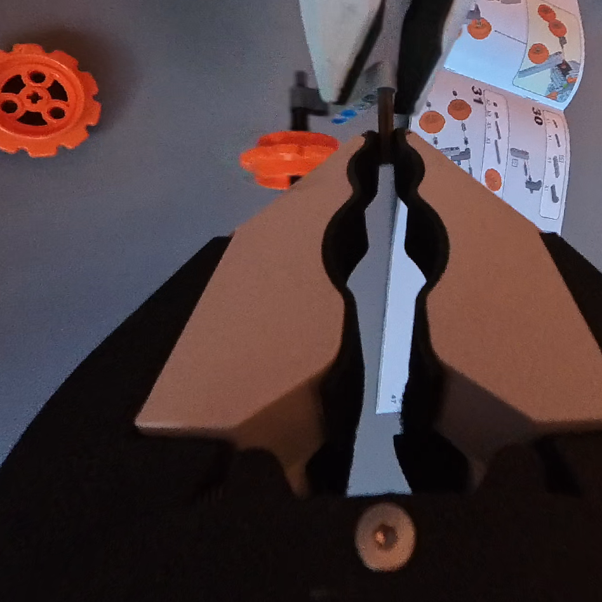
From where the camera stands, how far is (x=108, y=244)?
0.701 feet

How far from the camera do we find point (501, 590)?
0.052 meters

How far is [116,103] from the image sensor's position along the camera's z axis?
0.675 ft

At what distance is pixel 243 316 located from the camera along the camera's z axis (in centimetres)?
8.5

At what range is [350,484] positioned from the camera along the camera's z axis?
0.266 metres

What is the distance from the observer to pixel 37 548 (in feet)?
0.217

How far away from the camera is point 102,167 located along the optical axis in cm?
20.8

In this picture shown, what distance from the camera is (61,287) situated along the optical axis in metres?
0.210

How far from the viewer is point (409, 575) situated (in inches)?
2.14
